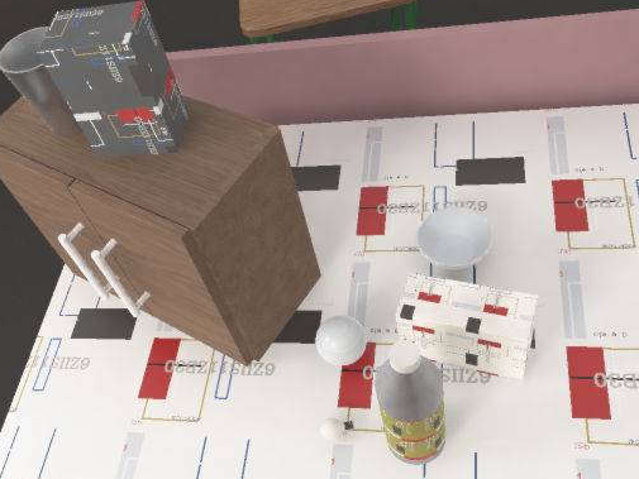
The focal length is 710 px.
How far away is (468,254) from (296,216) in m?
0.258

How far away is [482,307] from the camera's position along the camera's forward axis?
82.7 cm

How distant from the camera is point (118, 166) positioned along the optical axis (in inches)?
31.81

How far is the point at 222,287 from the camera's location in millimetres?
807

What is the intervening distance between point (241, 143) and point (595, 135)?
22.89 inches

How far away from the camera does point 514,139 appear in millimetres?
1118

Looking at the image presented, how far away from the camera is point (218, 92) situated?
47.94 inches

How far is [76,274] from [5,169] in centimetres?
25.1

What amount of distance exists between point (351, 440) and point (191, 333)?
270 mm

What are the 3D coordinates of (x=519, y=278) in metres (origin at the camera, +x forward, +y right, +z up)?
(0.961, 0.266, -0.053)

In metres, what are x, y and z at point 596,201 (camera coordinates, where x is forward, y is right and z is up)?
(1.019, 0.385, 0.051)

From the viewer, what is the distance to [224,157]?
78.6 centimetres

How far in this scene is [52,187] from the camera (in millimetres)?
833

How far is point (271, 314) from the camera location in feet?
3.048

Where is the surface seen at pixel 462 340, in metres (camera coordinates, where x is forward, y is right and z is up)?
(0.838, 0.168, -0.119)

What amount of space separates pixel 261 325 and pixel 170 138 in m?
0.274

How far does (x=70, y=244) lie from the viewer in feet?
2.844
